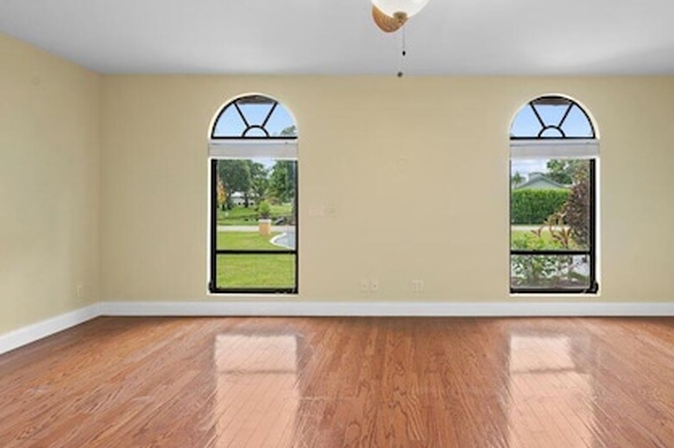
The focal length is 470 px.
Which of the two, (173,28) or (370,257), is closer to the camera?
(173,28)

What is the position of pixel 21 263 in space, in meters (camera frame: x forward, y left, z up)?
(4.55, 2.70, -0.33)

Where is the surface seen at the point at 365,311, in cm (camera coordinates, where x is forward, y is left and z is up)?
(518, -33, -95)

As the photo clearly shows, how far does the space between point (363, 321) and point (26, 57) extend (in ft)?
12.8

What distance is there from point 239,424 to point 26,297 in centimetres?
289

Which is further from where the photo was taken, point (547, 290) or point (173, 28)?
point (547, 290)

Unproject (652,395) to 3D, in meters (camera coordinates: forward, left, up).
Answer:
(2.86, -2.04, -1.11)

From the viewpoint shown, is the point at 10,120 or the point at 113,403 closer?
the point at 113,403

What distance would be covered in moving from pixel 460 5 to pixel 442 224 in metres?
2.47

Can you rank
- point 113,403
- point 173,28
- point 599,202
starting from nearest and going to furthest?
point 113,403, point 173,28, point 599,202

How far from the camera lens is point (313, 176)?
5.22 metres

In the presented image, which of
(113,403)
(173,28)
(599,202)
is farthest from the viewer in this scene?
(599,202)

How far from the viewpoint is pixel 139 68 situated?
5157 millimetres

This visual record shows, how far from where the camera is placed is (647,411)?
2638 mm

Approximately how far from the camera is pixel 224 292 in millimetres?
5534

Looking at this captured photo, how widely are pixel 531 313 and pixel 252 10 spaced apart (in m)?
4.00

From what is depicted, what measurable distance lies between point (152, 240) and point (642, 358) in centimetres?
491

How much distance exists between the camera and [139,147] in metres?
5.47

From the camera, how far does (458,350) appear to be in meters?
3.91

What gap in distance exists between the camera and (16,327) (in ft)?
14.8

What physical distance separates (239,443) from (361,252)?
9.42ft

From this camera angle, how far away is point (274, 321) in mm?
5116

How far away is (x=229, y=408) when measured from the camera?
3004 millimetres
